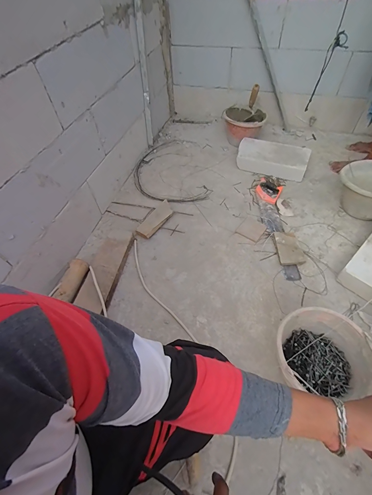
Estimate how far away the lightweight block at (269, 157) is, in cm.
128.6
